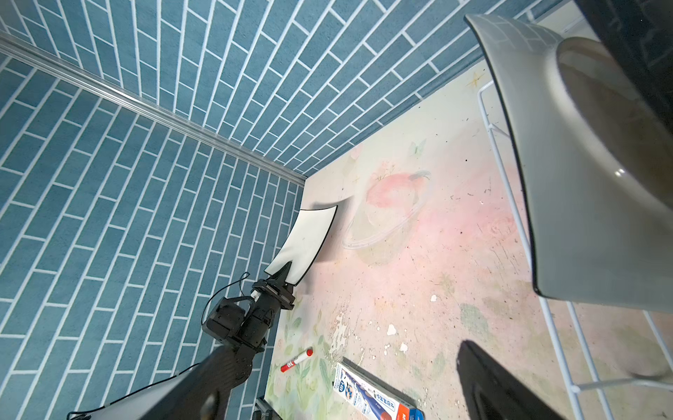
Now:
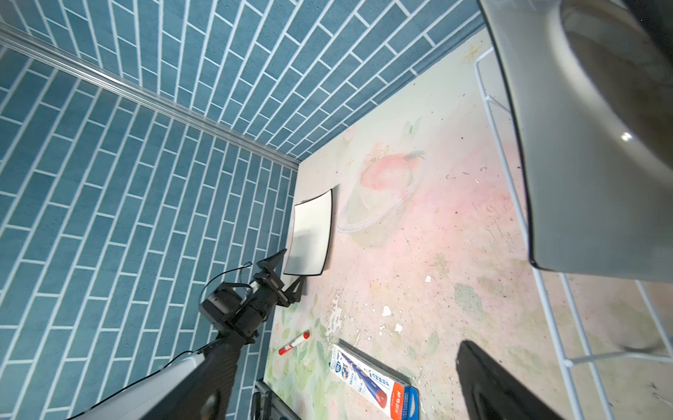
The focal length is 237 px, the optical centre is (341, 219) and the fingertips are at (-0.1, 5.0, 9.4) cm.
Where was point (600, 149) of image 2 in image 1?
[595, 180]
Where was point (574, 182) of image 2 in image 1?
[572, 214]
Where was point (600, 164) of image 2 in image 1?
[595, 196]
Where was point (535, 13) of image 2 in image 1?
[532, 54]
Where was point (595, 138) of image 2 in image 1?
[589, 171]
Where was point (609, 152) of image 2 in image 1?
[603, 183]
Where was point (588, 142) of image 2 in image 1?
[583, 175]
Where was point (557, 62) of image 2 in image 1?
[554, 100]
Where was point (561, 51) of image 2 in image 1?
[557, 90]
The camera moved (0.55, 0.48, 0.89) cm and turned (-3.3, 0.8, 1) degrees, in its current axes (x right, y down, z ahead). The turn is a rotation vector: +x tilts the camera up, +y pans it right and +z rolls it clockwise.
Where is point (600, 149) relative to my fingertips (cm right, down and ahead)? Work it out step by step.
Match in image 1: (595, 180)
Lens distortion: small, but non-square pixels can throw off triangulation
Estimated depth: about 11.2 cm
Right of the camera = (x - centre x) * depth / focal length = (600 - 341) * 11.2 / 237 = 12.2 cm
Down from the camera = (y - centre y) * depth / focal length = (149 - 219) * 11.2 / 237 = -3.3 cm
From the fingertips = (right, down, depth) - fingertips = (12.2, -3.3, 11.2) - (-0.1, 5.0, 9.4) = (12.3, -8.3, 1.8) cm
Is that point where the fingertips would close? no
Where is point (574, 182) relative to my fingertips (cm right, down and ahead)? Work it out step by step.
Match in image 1: (572, 214)
Lens distortion: small, but non-square pixels can throw off triangulation
Estimated depth: about 10.7 cm
Right of the camera = (x - centre x) * depth / focal length = (574 - 341) * 10.7 / 237 = 10.5 cm
Down from the camera = (y - centre y) * depth / focal length = (182 - 219) * 10.7 / 237 = -1.7 cm
From the fingertips = (right, down, depth) - fingertips = (10.5, -1.7, 10.7) - (-0.1, 5.0, 9.4) = (10.6, -6.7, 1.3) cm
Is that point where the fingertips would close? no
